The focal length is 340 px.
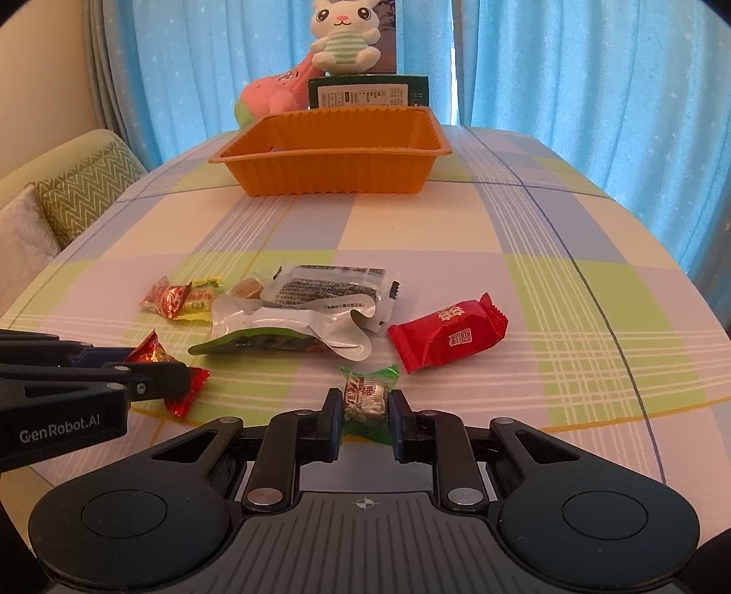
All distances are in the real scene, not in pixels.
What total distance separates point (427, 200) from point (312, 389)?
0.261m

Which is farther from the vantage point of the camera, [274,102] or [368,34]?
[274,102]

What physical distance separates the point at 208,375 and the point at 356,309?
9.6cm

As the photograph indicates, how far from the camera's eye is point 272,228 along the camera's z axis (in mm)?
325

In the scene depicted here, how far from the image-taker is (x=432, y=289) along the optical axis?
246 millimetres

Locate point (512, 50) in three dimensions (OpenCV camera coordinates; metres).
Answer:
(0.366, -0.654, 0.591)

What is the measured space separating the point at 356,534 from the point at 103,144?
4.958 feet

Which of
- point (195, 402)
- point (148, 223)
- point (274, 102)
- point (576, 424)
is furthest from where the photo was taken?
point (274, 102)

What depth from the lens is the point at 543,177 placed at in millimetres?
430

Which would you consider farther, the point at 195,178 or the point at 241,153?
the point at 195,178

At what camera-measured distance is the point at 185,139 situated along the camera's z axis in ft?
3.577

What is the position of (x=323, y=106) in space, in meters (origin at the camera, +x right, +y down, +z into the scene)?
(-0.068, -0.355, 0.499)

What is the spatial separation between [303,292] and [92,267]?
289 mm

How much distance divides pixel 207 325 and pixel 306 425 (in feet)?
0.551

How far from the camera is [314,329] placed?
19.1 cm

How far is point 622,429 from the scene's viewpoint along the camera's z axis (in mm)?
148

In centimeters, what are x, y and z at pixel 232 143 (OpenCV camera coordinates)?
(-16.6, -21.6, 36.9)

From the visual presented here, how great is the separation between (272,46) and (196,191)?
65.2 cm

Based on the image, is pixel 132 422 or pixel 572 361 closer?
pixel 132 422

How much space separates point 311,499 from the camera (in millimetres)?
56

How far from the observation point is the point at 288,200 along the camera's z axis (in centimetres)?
37.3

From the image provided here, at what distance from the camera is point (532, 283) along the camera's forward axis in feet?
0.818

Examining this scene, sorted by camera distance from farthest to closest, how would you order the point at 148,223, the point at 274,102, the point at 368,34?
the point at 274,102 → the point at 368,34 → the point at 148,223
